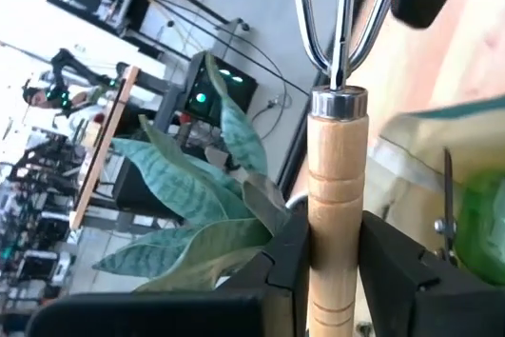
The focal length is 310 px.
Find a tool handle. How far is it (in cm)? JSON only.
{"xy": [337, 136], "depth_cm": 8.1}
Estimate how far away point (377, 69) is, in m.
0.385
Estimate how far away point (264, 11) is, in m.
2.976
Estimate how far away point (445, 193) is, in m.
0.198
